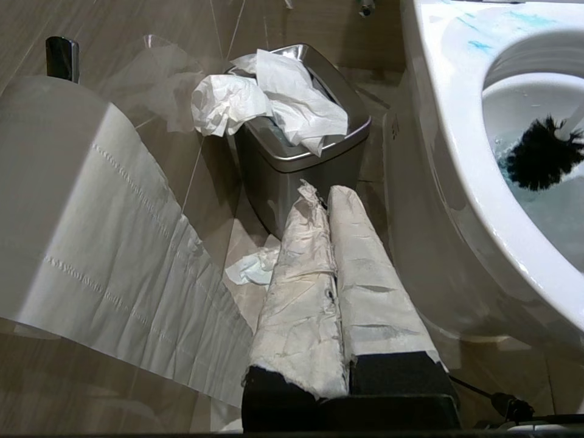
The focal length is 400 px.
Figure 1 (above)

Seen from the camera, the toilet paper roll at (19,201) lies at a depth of 0.148m.
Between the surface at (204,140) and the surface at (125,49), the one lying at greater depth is the surface at (204,140).
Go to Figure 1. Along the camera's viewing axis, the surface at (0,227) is 0.143m out.
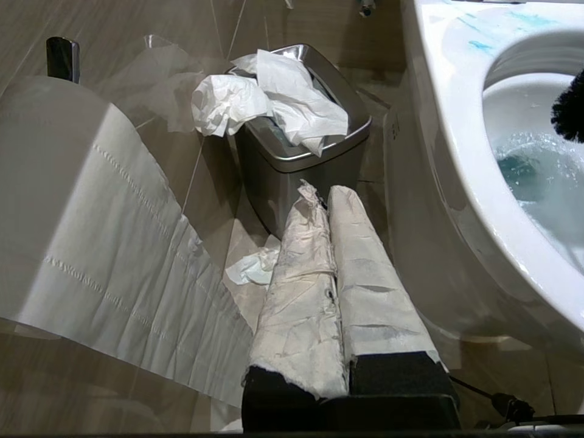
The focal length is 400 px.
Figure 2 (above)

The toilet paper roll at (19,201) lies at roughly 0.148m from the camera.
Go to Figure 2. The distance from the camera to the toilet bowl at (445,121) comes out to 0.433m.
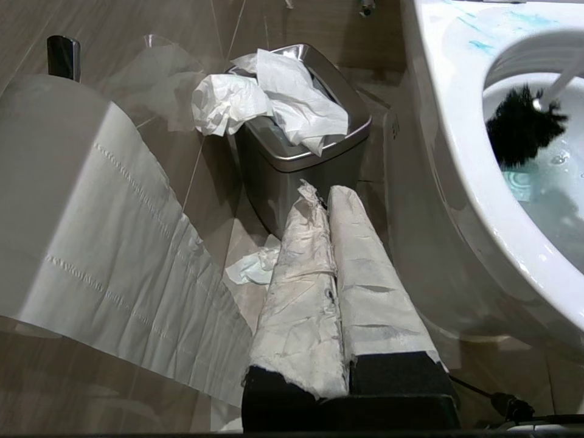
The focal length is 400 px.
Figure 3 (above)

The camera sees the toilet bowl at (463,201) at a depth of 0.394m.
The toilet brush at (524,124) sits 0.574m from the camera.
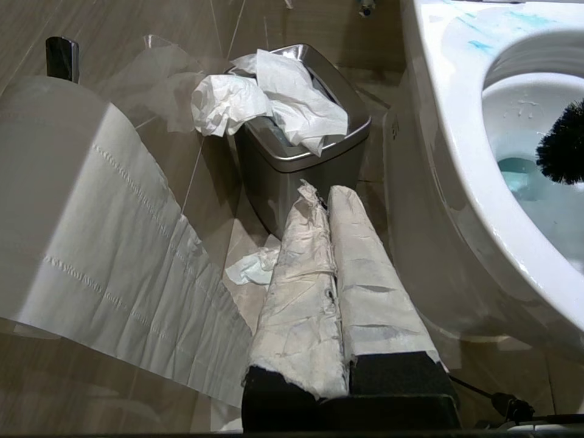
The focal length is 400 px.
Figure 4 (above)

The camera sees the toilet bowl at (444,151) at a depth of 0.424m.
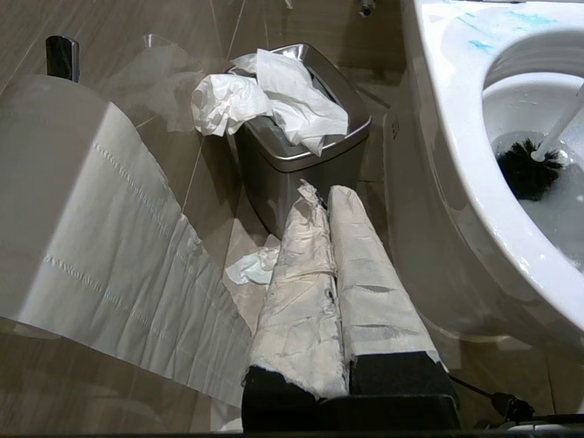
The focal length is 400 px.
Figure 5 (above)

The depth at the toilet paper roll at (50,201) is 0.154m.
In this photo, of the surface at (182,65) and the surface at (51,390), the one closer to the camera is the surface at (51,390).
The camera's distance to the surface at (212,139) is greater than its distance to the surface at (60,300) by 0.492m.
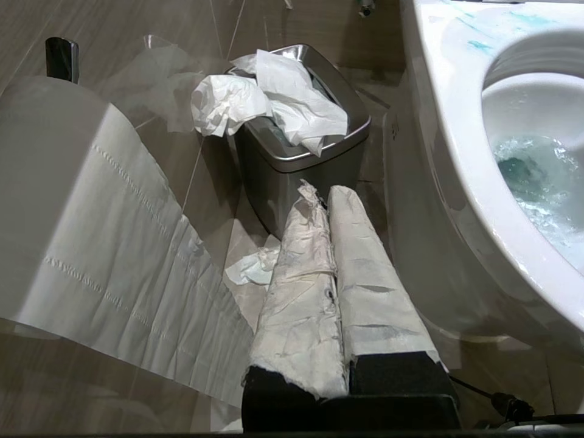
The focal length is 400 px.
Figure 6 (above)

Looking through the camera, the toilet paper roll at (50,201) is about 0.154m away.
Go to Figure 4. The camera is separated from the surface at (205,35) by 0.567m.
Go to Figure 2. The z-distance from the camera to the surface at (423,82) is 0.484m.
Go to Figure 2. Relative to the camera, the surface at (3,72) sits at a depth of 0.220m.
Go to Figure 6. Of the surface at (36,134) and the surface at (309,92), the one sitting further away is the surface at (309,92).
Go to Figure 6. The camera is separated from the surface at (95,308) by 0.181m.
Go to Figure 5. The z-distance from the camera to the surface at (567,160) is 0.599m.
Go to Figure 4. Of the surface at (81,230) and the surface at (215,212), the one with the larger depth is the surface at (215,212).
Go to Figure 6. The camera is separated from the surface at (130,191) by 0.197m.
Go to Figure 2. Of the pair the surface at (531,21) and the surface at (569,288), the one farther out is the surface at (531,21).
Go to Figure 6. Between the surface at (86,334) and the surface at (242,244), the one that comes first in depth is the surface at (86,334).
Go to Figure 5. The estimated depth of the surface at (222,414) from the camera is 0.635m.
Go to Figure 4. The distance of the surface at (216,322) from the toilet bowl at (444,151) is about 0.295m.
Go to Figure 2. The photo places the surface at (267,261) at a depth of 0.804m.
